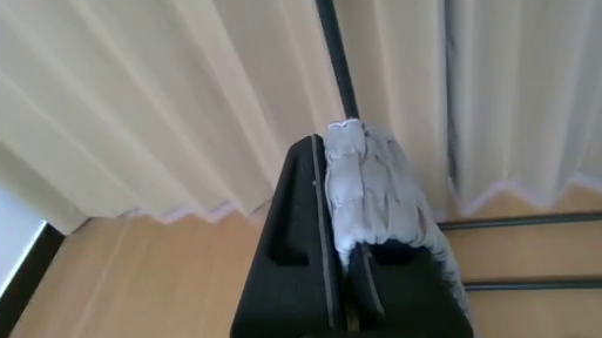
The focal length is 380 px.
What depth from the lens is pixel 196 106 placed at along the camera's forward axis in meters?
0.931

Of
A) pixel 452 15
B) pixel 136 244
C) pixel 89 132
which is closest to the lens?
pixel 452 15

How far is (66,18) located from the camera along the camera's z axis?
0.791 meters

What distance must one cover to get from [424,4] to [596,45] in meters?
0.344

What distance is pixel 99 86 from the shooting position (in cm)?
90.9

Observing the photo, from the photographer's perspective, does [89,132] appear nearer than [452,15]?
No

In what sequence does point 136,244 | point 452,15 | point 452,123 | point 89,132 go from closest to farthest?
point 452,15, point 452,123, point 89,132, point 136,244

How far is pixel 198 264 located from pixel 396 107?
0.768 metres

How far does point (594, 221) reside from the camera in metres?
0.925

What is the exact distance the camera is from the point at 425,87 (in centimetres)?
78.8

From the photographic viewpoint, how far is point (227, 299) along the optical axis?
109.7 cm

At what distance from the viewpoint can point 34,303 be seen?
1.319m

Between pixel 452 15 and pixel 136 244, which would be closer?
pixel 452 15

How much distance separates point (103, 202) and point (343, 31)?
110.0 cm

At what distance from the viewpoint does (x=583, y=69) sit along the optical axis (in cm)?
73.0

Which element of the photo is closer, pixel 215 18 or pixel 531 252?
pixel 215 18

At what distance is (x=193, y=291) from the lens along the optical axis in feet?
3.770

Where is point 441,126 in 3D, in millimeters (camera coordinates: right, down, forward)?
(314, -97, 853)

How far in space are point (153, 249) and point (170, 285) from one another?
0.574 ft

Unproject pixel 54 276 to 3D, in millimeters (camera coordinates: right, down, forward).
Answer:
(-889, 387, 1370)

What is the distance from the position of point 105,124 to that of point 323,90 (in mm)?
606

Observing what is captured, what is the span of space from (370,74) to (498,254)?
1.795ft

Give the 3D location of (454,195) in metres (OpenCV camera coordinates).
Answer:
(0.422, 0.071, 1.052)
